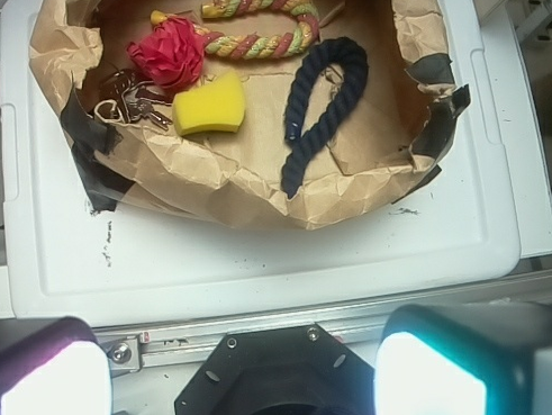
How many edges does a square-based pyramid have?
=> Eight edges
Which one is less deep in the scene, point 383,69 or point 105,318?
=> Going with point 105,318.
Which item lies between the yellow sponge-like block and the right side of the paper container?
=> The dark navy rope loop lies between them.
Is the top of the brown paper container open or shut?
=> Open
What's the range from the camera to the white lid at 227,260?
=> Depth: 28.6 cm.
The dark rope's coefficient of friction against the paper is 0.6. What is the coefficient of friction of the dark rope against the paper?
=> The coefficient of friction is 0.6.
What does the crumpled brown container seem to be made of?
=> Brown paper
